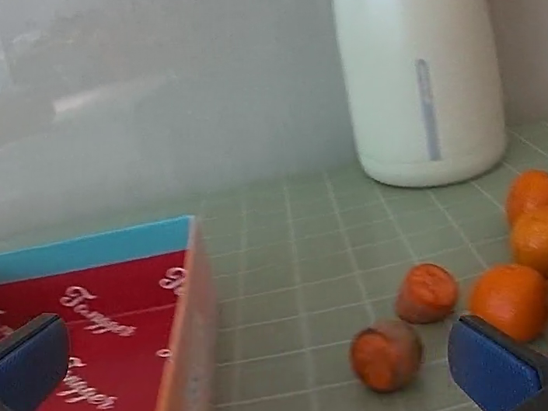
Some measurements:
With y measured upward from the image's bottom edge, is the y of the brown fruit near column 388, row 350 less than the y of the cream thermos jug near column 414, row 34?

Yes

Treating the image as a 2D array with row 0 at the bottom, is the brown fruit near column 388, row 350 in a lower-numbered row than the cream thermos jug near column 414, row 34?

Yes

